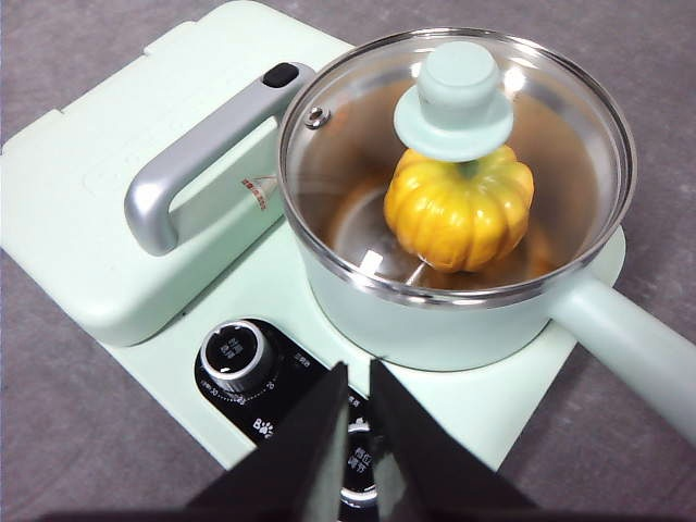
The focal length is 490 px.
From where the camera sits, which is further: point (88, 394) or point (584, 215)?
point (88, 394)

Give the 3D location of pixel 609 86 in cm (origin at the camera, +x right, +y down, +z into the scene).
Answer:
(22.6, -15.4, 44.0)

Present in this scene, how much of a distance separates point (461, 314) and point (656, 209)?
0.853 ft

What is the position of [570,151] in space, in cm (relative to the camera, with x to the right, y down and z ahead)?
(10.3, -5.2, 23.8)

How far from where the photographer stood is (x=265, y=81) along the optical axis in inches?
11.01

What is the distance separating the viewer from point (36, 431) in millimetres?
312

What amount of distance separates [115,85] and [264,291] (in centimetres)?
19.3

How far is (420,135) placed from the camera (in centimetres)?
19.9

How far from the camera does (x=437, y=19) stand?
1.677ft

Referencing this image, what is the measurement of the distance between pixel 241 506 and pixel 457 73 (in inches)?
6.46

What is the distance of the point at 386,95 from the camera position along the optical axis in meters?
0.268

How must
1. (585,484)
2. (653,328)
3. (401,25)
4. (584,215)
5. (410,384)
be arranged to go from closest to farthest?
(653,328) → (584,215) → (410,384) → (585,484) → (401,25)

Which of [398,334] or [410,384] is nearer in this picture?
[398,334]

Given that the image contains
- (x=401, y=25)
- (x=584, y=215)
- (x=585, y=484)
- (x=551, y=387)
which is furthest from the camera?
(x=401, y=25)

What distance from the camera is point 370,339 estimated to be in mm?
249

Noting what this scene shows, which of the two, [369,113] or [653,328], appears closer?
[653,328]

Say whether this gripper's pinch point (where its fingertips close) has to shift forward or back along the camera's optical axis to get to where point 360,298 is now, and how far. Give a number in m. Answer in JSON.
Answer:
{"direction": "forward", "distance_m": 0.085}

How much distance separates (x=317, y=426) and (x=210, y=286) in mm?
221

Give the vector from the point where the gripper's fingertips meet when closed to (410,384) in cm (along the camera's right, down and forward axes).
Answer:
(2.7, 3.6, 13.4)

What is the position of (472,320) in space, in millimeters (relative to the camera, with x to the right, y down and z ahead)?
(47, 25, 200)

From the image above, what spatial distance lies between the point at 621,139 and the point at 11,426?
1.263ft

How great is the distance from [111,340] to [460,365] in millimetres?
189

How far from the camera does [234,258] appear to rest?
0.975 ft

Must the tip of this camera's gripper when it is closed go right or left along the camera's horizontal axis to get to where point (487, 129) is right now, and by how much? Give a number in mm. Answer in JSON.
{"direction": "right", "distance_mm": 51}

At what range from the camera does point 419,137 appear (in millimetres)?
199

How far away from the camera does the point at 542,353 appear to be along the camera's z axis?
26.1 centimetres

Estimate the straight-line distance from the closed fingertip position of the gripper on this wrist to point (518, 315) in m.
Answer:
0.106
